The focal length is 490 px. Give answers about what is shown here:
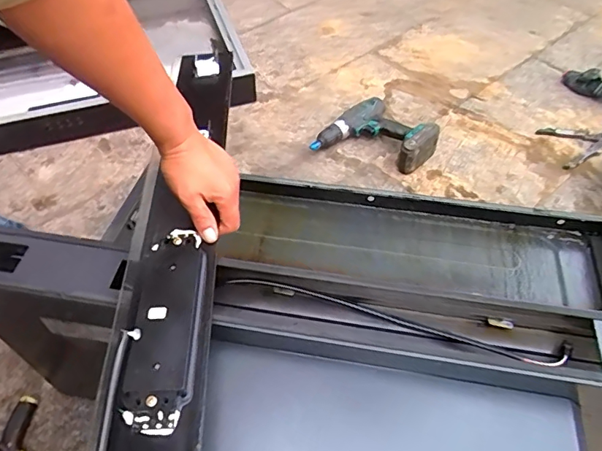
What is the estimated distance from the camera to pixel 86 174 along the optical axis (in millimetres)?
1045

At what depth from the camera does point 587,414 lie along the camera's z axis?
50.0cm

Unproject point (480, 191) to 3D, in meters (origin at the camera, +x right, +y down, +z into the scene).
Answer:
(0.391, -0.074, 1.095)

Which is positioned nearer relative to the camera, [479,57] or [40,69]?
[40,69]

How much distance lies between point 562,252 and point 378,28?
80.2 cm

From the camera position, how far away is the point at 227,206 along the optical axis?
1.620 feet

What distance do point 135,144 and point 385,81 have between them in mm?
667

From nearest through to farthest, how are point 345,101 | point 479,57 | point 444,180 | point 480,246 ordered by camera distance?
point 480,246 → point 444,180 → point 345,101 → point 479,57

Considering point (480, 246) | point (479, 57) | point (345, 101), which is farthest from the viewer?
point (479, 57)

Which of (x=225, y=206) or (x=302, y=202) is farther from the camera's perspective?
(x=302, y=202)

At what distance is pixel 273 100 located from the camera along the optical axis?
1.220 meters

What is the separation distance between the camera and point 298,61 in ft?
4.389

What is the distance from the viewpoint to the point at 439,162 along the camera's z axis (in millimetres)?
1140

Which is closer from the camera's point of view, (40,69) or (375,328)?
(375,328)

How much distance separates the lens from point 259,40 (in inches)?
53.71

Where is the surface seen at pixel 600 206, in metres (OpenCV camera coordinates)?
(0.649, -0.042, 1.098)

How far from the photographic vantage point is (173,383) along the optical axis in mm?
385

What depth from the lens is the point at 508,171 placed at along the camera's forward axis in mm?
1118

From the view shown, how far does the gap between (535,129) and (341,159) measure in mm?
519

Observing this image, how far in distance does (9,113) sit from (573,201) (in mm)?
1292

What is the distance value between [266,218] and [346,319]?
0.467 metres

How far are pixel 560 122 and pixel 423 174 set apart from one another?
17.72 inches

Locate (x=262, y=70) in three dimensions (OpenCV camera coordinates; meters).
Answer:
(-0.103, -0.413, 1.299)
